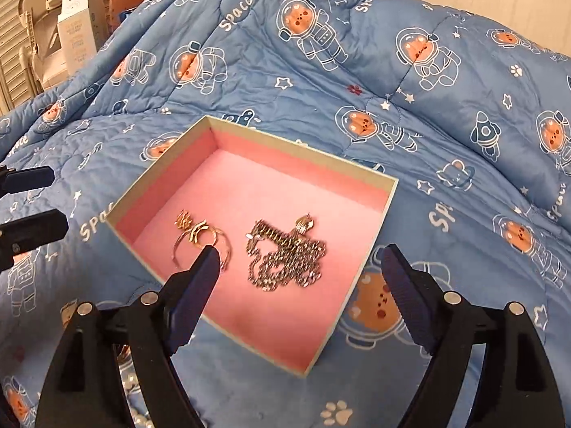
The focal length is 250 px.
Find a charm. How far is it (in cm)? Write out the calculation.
Location: (298, 254)
Opposite edges: (250, 256), (325, 248)
Apparent size = √((325 - 250)² + (256 - 248)²) = 75 px
True size ≈ 6.1 cm
Depth = focal length × true size / apparent size = 250 × 6.1 / 75 = 20.3 cm
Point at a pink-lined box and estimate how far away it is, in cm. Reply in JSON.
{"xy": [233, 175], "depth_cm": 25.2}
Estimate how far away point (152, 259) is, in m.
0.19
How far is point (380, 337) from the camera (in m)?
0.15
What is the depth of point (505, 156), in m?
0.25
